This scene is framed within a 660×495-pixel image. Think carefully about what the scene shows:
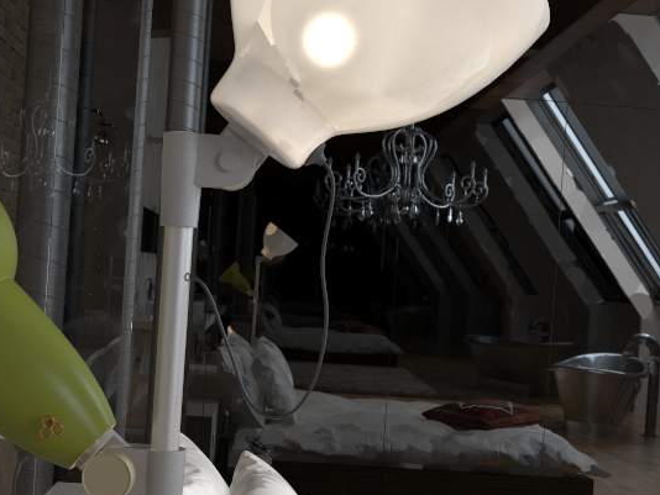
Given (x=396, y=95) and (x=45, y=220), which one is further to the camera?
(x=45, y=220)

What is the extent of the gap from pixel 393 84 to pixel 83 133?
1.73 metres

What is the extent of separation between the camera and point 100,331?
2874 millimetres

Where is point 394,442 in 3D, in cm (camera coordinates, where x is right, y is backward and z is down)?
(27, -448, 80)

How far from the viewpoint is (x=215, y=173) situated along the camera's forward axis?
0.87 m

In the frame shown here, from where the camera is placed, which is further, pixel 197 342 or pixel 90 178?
pixel 197 342

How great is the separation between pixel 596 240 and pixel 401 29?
3.89m

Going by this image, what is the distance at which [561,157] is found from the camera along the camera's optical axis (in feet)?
14.9

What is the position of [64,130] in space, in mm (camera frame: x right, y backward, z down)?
(-536, -2223, -237)

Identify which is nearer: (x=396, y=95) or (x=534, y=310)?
(x=396, y=95)

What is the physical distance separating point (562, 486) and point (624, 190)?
125 centimetres

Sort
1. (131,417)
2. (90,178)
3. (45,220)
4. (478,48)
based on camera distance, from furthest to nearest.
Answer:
(131,417), (90,178), (45,220), (478,48)

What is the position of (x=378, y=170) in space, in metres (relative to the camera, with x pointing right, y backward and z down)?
(0.20, -4.50, -0.31)

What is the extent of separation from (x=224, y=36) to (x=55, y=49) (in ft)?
8.01

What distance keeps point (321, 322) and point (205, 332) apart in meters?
0.47

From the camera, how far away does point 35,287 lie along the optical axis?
2.03m

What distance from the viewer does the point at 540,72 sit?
4.54m

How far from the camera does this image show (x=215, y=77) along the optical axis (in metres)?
4.47

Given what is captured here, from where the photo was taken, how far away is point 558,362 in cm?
452

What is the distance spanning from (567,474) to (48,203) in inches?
119

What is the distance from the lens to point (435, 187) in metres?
4.51

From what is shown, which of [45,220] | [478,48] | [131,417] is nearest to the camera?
[478,48]

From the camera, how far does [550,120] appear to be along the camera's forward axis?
14.9 feet
